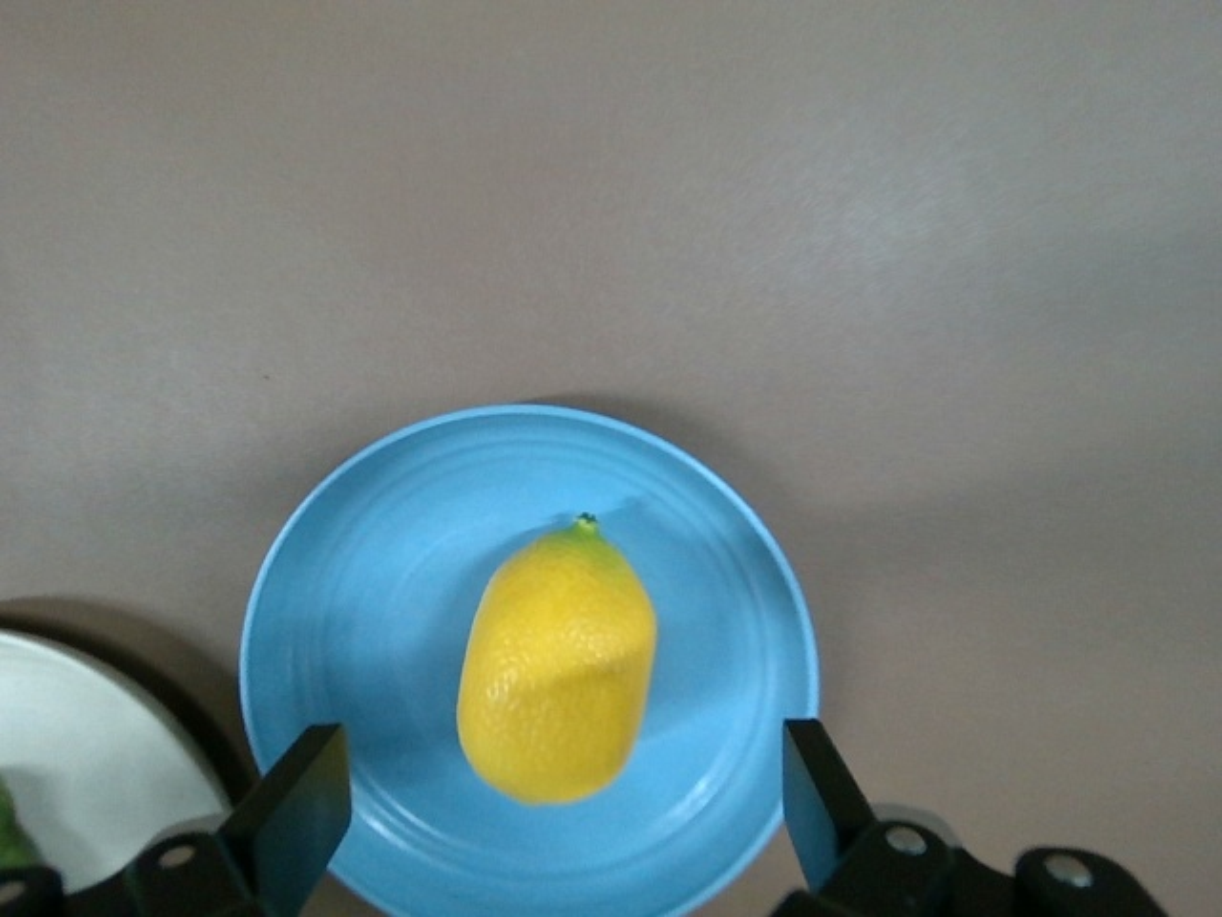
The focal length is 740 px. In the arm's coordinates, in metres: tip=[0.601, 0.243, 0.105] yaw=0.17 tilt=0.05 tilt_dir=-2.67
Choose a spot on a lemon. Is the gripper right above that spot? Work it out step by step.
Lemon: at (554, 688)
Where the gripper would land: (584, 648)
Error right in the image ~ -0.008 m
Error up in the image ~ -0.011 m
Image right, in the arm's axes = (cos(yaw), sin(yaw)) = (cos(0.17), sin(0.17)) = (0.986, 0.169)
Image up, in the arm's axes = (-sin(yaw), cos(yaw)) = (-0.169, 0.986)
Move = error right * image right + error up * image up = -0.008 * (0.986, 0.169) + (-0.011) * (-0.169, 0.986) = (-0.006, -0.012) m
Target = tip + move = (0.601, 0.243) + (-0.006, -0.012) = (0.595, 0.231) m
Distance to move = sqrt((-0.006)**2 + (-0.012)**2) = 0.013 m
Lined up (within 0.02 m)? 0.013 < 0.02, so yes
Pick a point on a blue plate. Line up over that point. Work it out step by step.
Blue plate: at (375, 574)
Where the gripper would land: (584, 648)
Error right in the image ~ -0.078 m
Error up in the image ~ 0.008 m
Image right, in the arm's axes = (cos(yaw), sin(yaw)) = (cos(0.17), sin(0.17)) = (0.986, 0.169)
Image up, in the arm's axes = (-sin(yaw), cos(yaw)) = (-0.169, 0.986)
Move = error right * image right + error up * image up = -0.078 * (0.986, 0.169) + 0.008 * (-0.169, 0.986) = (-0.078, -0.005) m
Target = tip + move = (0.601, 0.243) + (-0.078, -0.005) = (0.523, 0.238) m
Distance to move = sqrt((-0.078)**2 + (-0.005)**2) = 0.078 m
Lined up before moving (within 0.02 m)? 0.078 >= 0.02, so no
